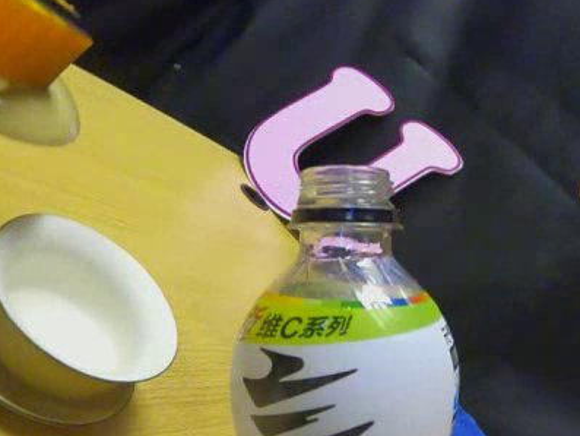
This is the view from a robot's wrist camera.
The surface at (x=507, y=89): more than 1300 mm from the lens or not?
no
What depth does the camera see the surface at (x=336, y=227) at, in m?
about 0.113 m
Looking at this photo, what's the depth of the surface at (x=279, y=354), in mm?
about 96 mm
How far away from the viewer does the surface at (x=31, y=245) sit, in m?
about 0.184 m
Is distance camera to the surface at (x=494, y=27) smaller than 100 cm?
yes
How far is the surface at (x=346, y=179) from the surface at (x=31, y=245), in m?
about 0.149 m
